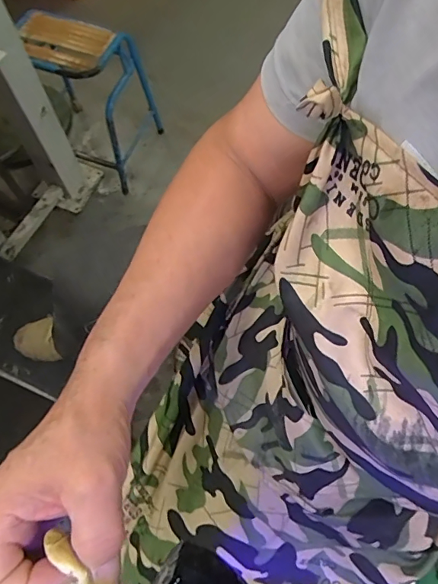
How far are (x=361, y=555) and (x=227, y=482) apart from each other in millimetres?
153

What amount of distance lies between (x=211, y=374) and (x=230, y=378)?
0.113 feet

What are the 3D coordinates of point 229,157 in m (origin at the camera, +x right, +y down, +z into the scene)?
(0.009, -0.113, 0.364)

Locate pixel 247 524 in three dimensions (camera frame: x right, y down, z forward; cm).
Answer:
(3.0, 23.6, 46.6)

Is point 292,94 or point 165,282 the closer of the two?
point 292,94

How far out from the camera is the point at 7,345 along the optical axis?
3.709 ft

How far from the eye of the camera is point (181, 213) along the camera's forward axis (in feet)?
1.145

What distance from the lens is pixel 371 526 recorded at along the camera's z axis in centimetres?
42.3

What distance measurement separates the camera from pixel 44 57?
1243 millimetres

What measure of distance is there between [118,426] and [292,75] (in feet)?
0.807

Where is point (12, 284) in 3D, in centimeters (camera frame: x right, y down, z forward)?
(-54.2, -2.2, 118.9)

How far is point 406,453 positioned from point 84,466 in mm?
193

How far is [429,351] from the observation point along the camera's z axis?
219 mm

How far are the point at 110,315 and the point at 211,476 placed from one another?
0.255 m

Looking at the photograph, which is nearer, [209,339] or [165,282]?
[165,282]

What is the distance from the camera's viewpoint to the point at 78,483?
0.249 meters

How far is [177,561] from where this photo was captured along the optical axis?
0.284 meters

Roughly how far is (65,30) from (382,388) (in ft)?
4.506

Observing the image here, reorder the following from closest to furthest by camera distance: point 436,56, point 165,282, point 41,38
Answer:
point 436,56, point 165,282, point 41,38

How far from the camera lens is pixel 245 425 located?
480 mm

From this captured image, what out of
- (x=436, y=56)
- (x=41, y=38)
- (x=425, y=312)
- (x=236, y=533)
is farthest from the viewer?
(x=41, y=38)

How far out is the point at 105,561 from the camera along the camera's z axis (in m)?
0.256

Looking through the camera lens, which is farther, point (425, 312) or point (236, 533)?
point (236, 533)
